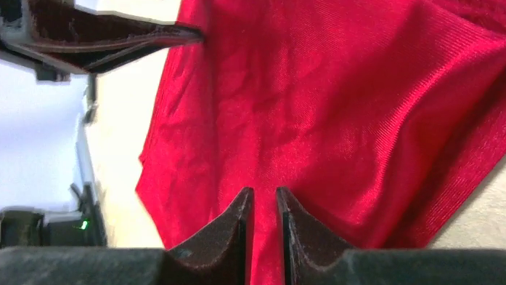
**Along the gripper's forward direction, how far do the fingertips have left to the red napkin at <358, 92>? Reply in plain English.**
About 14 mm, forward only.

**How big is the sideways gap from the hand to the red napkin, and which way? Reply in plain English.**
It comes to 36 mm right.

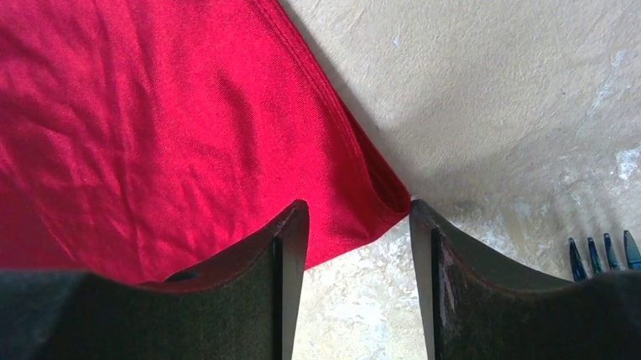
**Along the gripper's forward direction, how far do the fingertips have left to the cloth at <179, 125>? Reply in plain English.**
About 48 mm, forward only.

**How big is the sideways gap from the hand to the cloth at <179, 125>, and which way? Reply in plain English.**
It comes to 90 mm left.

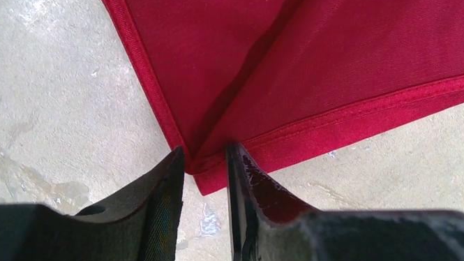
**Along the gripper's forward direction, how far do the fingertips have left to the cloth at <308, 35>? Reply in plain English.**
About 32 mm, forward only.

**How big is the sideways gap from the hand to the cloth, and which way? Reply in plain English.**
It comes to 46 mm right.

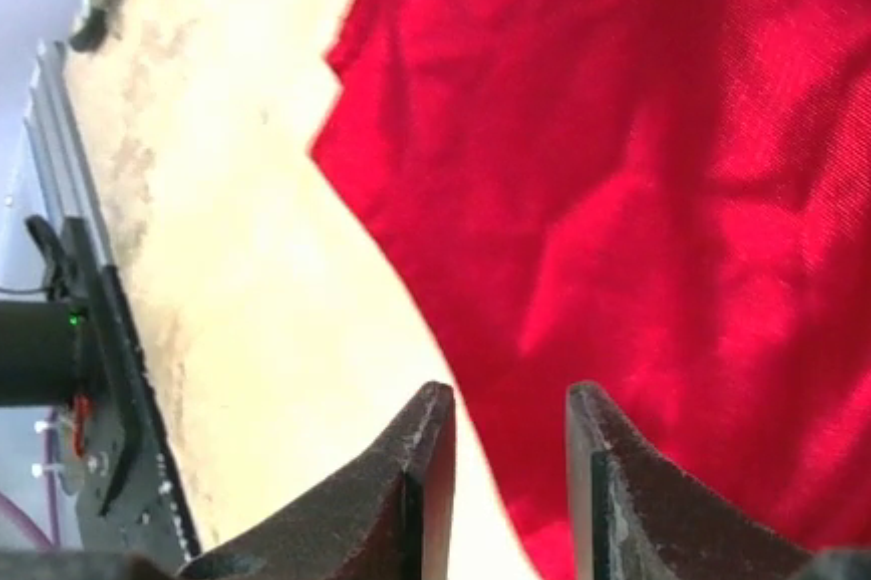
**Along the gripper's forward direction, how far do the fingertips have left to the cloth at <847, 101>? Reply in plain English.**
About 49 mm, forward only.

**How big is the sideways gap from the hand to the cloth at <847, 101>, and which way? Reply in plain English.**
It comes to 63 mm right.

